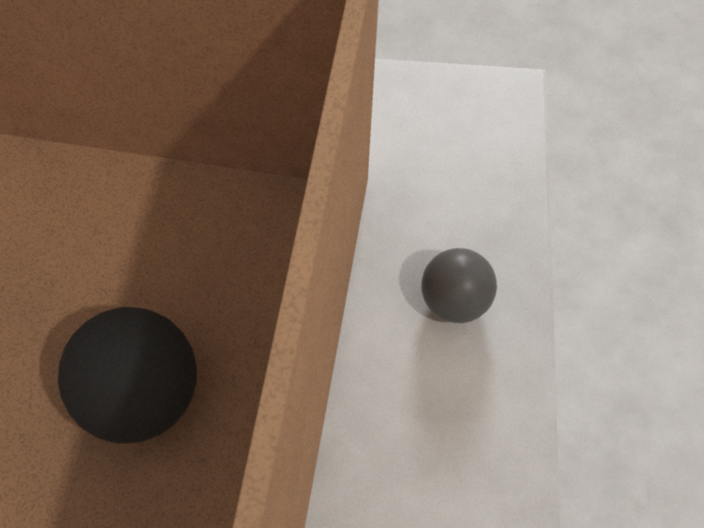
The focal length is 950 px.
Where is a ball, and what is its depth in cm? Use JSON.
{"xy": [459, 285], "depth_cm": 41.6}
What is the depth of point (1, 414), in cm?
41.7
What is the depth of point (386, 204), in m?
0.472
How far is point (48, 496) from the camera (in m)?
0.401
